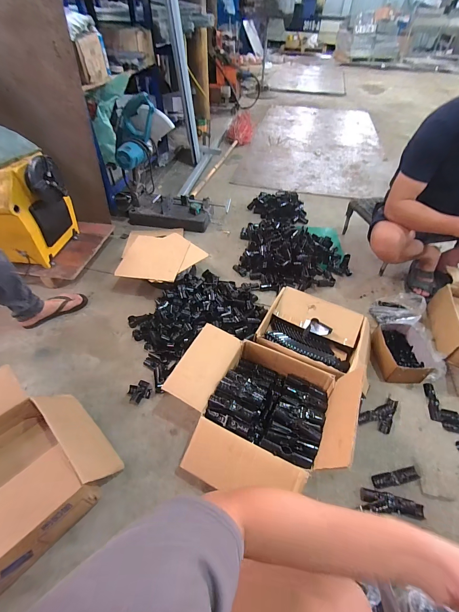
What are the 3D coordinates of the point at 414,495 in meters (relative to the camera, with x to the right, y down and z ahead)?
(0.508, 0.521, 0.757)

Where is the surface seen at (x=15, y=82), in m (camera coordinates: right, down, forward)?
(-0.913, -0.953, 1.177)

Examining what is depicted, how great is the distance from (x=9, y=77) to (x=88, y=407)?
4.614ft

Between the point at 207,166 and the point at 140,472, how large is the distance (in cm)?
200.2

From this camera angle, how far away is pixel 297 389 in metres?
0.870

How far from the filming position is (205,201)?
5.135 feet

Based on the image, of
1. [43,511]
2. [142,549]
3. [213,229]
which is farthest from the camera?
[213,229]

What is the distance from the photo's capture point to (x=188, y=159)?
2212 millimetres

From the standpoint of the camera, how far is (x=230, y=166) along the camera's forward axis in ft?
7.053

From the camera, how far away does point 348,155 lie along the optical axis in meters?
2.309

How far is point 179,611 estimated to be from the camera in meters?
0.168

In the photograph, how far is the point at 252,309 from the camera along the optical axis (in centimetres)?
113.1

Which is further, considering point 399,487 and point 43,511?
point 399,487

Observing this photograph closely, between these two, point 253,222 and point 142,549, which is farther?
point 253,222

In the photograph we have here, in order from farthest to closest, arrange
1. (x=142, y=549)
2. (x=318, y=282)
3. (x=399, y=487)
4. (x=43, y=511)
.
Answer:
1. (x=318, y=282)
2. (x=399, y=487)
3. (x=43, y=511)
4. (x=142, y=549)

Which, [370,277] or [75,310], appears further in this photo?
[370,277]

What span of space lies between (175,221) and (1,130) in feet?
2.528

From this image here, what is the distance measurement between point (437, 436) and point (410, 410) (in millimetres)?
95

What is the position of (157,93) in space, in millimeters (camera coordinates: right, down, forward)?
(-496, -1471, 1907)

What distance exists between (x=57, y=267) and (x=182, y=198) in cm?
76.2

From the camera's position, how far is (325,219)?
177.8 centimetres

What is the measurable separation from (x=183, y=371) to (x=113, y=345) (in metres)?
0.393

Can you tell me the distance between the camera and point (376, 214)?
1.185m
